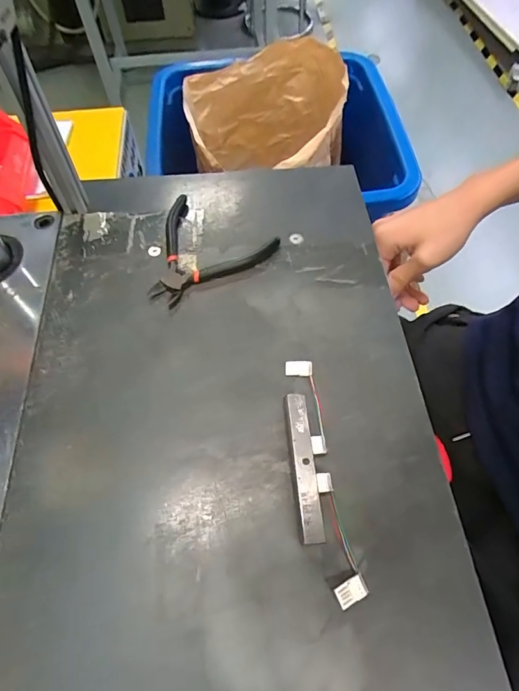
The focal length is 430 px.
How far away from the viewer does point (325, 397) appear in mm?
318

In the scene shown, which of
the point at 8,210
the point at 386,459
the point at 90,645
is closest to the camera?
the point at 90,645

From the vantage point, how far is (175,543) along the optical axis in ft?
0.889

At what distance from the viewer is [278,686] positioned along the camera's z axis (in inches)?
9.22

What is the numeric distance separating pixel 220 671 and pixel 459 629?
139 mm

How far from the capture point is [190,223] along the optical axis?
1.354 feet

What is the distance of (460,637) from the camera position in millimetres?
245

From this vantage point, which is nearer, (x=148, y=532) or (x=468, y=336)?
(x=148, y=532)

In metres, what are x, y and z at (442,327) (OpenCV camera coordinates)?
(0.228, -0.022, 0.530)

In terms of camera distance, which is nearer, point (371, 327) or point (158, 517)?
point (158, 517)

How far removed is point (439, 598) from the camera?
0.840 ft

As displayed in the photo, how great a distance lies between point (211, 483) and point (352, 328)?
0.167 m

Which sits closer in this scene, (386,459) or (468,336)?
(386,459)

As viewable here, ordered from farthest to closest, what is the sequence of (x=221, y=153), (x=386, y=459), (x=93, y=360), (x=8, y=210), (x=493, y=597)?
1. (x=221, y=153)
2. (x=8, y=210)
3. (x=493, y=597)
4. (x=93, y=360)
5. (x=386, y=459)

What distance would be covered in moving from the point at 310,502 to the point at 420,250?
0.864 ft

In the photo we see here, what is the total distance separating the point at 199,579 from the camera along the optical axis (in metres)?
0.260

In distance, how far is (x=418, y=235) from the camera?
40.6 cm

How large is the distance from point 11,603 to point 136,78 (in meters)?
2.755

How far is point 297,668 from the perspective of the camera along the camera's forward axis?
0.781 feet

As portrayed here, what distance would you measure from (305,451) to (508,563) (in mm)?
248

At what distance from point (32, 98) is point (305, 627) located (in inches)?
15.89

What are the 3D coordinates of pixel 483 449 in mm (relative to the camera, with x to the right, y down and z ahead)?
(221, 103, 420)

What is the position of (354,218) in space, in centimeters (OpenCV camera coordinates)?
(9.1, -12.2, 40.7)
